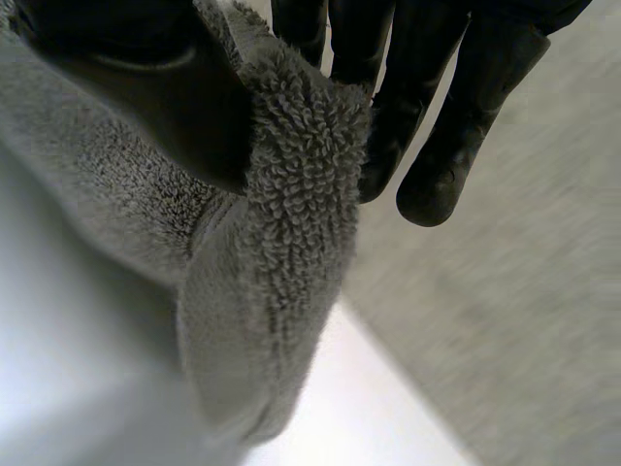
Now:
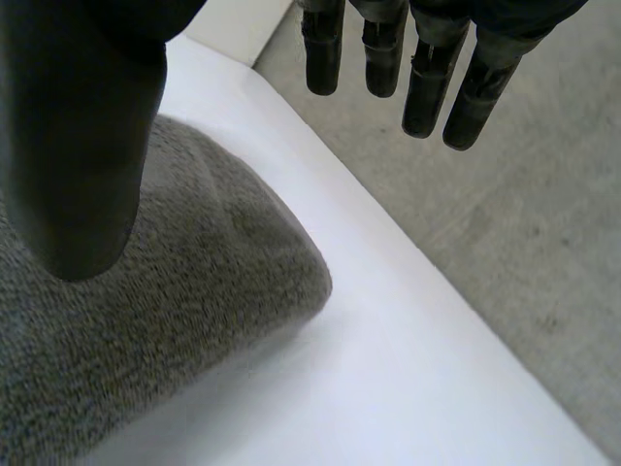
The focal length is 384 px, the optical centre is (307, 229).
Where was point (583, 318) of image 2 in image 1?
[377, 255]
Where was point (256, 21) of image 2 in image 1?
out of view
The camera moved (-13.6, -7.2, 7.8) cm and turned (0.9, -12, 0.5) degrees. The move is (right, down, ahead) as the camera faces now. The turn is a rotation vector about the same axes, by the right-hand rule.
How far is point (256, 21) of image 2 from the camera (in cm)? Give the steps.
Match in image 1: out of view, so can't triangulate
Estimated depth ≈ 80.0 cm
